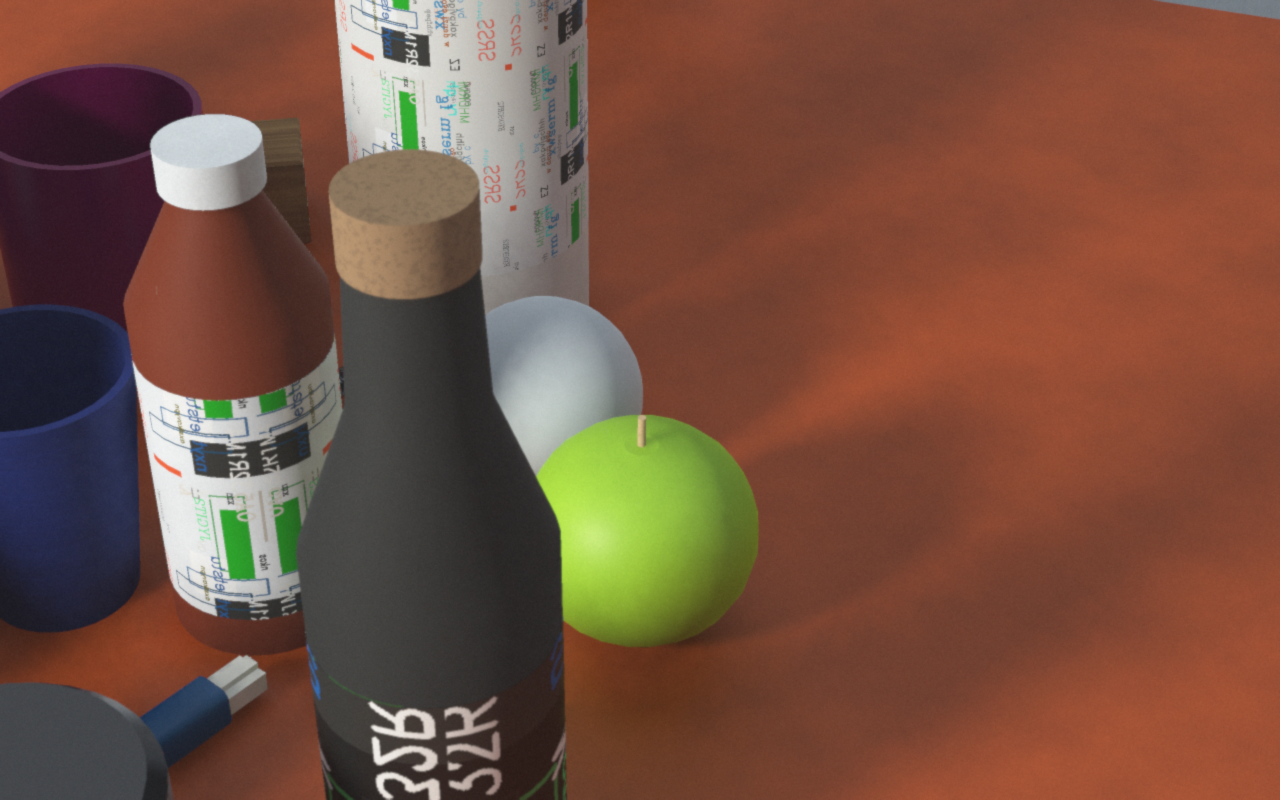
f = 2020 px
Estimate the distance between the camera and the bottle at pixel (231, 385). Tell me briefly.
The bottle at pixel (231, 385) sits 564 mm from the camera.
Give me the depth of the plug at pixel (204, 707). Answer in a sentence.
The plug at pixel (204, 707) has a depth from the camera of 589 mm.
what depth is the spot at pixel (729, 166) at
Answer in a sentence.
From where the picture was taken, the spot at pixel (729, 166) is about 870 mm away.
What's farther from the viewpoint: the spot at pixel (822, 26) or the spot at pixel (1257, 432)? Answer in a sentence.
Of the spot at pixel (822, 26) and the spot at pixel (1257, 432), the one farther from the camera is the spot at pixel (822, 26).
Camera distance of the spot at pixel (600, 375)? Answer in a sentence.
From the viewpoint of this photo, the spot at pixel (600, 375) is 653 mm away.
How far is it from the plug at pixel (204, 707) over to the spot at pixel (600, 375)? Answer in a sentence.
The vector from the plug at pixel (204, 707) to the spot at pixel (600, 375) has a length of 164 mm.
